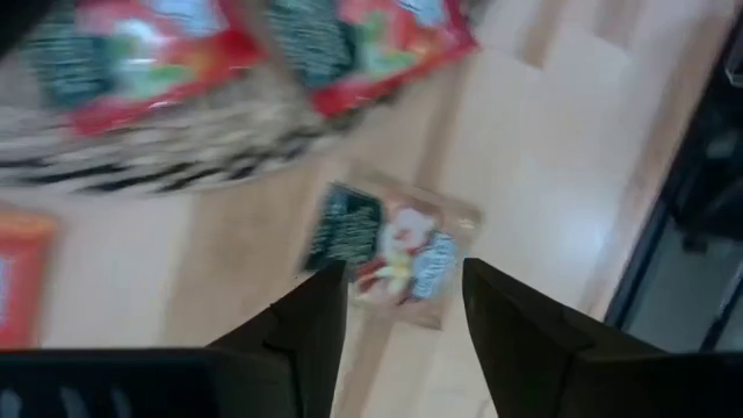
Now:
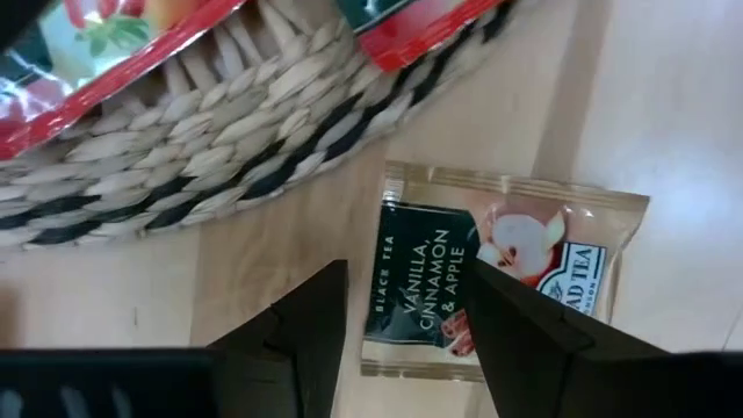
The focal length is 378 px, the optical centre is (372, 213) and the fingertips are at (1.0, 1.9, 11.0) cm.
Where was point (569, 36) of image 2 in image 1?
[438, 109]
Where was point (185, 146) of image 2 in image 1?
[195, 143]
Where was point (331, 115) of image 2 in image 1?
[286, 137]
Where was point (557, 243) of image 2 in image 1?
[431, 231]
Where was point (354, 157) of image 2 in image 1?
[301, 163]
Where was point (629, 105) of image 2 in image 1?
[472, 152]
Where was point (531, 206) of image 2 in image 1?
[419, 206]
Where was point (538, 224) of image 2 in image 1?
[422, 218]
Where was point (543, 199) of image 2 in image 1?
[427, 203]
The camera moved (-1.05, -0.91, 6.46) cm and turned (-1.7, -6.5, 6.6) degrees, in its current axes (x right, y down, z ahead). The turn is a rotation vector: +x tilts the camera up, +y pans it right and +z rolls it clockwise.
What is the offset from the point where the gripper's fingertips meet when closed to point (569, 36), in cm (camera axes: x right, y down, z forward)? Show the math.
In image 1: (438, 109)
Lens distortion: small
Without the rotation = (438, 109) rotated by (1.7, 6.5, -6.6) degrees = (470, 84)
Parallax in x = 470 - 569 = -99 px
Pixels from centre = 470 - 372 = 98 px
Depth = (focal length * move right - pixels from centre * move ahead) / parallax = (378 * (-1.05) - 98 * 6.46) / (-99) = (-396.9 - 633.08) / (-99) = -1029.98 / (-99) = 10.4 cm
Right of the camera = (x - centre x) * depth / focal length = (569 - 372) * 10.4 / 378 = 5.4 cm
Down from the camera = (y - centre y) * depth / focal length = (36 - 213) * 10.4 / 378 = -4.9 cm
From the fingertips = (right, down, depth) - fingertips = (5.4, -4.9, 10.4) - (1.0, 1.9, 11.0) = (4.4, -6.8, -0.6) cm
Between the fingers? no
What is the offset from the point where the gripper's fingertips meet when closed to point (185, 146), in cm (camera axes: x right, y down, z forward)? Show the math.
In image 1: (195, 143)
Lens distortion: small
Without the rotation = (195, 143) rotated by (1.7, 6.5, -6.6) degrees = (237, 152)
Parallax in x = 237 - 185 = 52 px
Pixels from centre = 237 - 372 = -135 px
Depth = (focal length * move right - pixels from centre * move ahead) / parallax = (378 * (-1.05) - (-135) * 6.46) / 52 = (-396.9 - (-872.1)) / 52 = 475.2 / 52 = 9.1 cm
Right of the camera = (x - centre x) * depth / focal length = (185 - 372) * 9.1 / 378 = -4.5 cm
Down from the camera = (y - centre y) * depth / focal length = (146 - 213) * 9.1 / 378 = -1.6 cm
From the fingertips = (right, down, depth) - fingertips = (-4.5, -1.6, 9.1) - (1.0, 1.9, 11.0) = (-5.5, -3.5, -1.9) cm
Between the fingers? no
